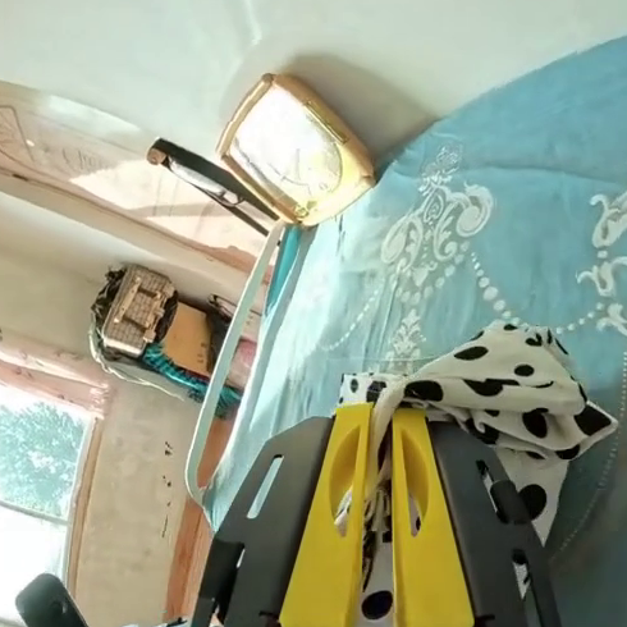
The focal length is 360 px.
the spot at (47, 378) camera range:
2426 millimeters
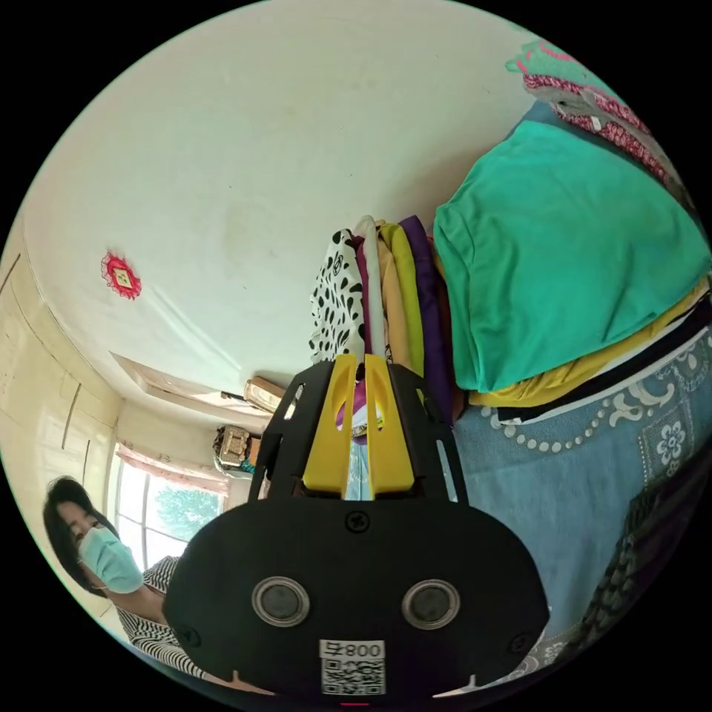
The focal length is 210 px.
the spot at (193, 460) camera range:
2487 millimeters
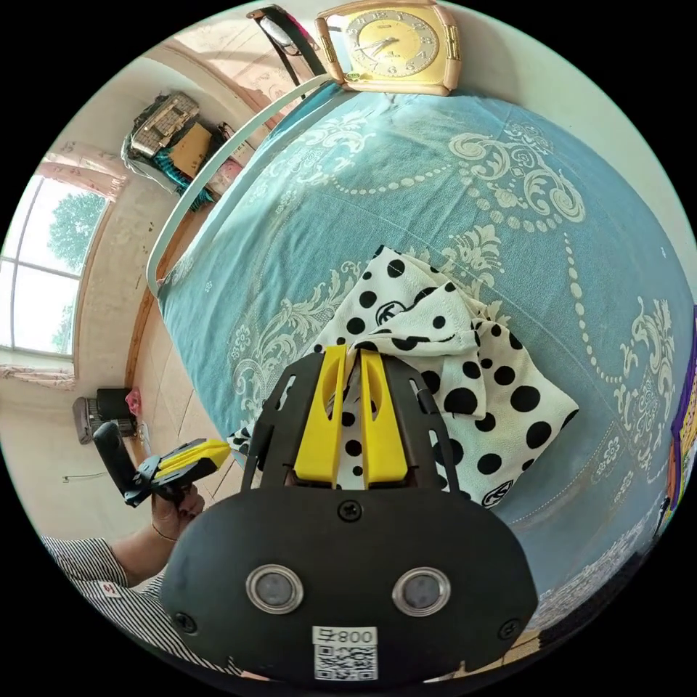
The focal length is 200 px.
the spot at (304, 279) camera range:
266 millimeters
